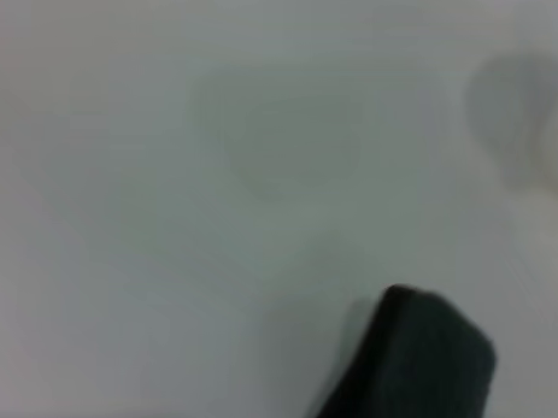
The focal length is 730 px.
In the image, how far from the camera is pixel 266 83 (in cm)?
28.3

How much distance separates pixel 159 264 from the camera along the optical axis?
9.25 inches

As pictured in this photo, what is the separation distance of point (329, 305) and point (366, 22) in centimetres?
13.2

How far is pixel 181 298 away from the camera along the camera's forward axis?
0.231 meters

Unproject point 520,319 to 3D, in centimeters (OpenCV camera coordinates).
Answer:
(8.1, 3.8, 25.2)

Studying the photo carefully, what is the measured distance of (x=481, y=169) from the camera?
283 millimetres

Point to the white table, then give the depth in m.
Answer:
[118, 236], 0.237 m

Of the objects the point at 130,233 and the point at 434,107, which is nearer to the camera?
the point at 130,233

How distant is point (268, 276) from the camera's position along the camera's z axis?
241 mm

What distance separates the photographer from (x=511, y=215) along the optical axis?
10.79 inches

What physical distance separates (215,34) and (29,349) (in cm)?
14.3

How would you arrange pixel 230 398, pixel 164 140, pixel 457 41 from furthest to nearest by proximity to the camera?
1. pixel 457 41
2. pixel 164 140
3. pixel 230 398

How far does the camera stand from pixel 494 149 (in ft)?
0.948

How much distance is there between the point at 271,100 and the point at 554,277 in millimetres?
120

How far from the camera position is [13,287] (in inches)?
8.72

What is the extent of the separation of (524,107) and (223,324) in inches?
6.23

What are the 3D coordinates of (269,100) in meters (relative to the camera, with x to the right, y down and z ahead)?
(-0.004, -0.041, 0.279)

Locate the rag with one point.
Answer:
(406, 417)
